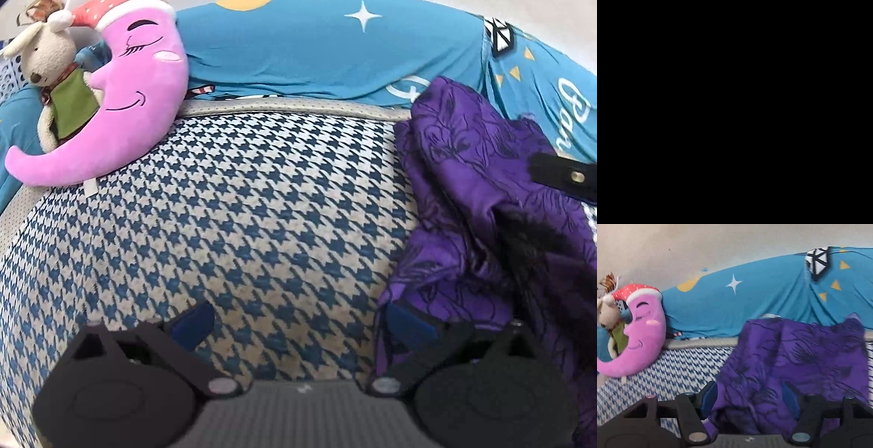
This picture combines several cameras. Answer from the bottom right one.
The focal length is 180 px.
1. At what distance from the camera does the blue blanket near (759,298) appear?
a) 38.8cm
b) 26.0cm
a)
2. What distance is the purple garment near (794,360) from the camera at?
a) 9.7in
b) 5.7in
a)
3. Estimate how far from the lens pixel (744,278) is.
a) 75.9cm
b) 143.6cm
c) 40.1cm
c)
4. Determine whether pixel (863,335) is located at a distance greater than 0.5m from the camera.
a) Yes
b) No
b)
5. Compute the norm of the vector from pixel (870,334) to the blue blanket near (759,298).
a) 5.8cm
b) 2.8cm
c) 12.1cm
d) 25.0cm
d)
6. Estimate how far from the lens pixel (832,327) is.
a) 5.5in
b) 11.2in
b)
